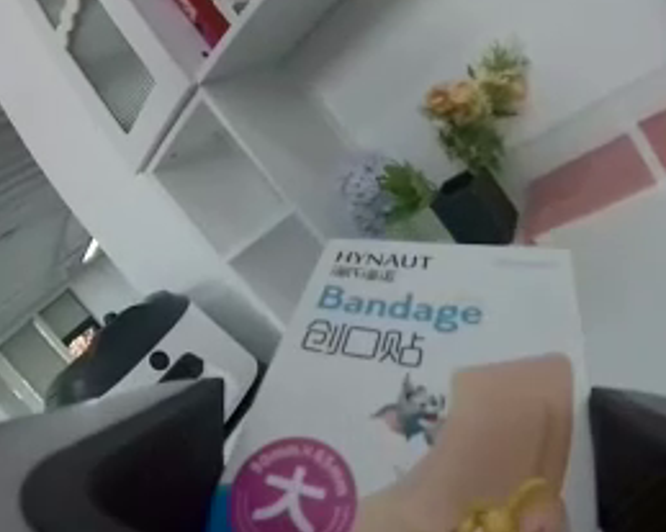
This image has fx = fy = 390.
I'm trying to figure out if the surface at (230, 304) or the bandage box at (407, 474) is closer to the camera. Which?
The bandage box at (407, 474).
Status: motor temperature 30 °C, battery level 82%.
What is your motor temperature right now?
30 °C.
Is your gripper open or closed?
Open, with its fingers apart around a box.
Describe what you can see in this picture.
A white box of HYNAUT bandages is between the dark gripper fingers, with white shelves, flowers in a dark vase and a black-and-white machine in the background.
What is the distance between the camera and the surface at (451, 155) in millimeters?
541 millimetres.
What is the Euclidean distance between the bandage box at (407, 474) and the surface at (230, 201) in millimeters?
866 millimetres.
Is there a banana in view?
No, there isn't.
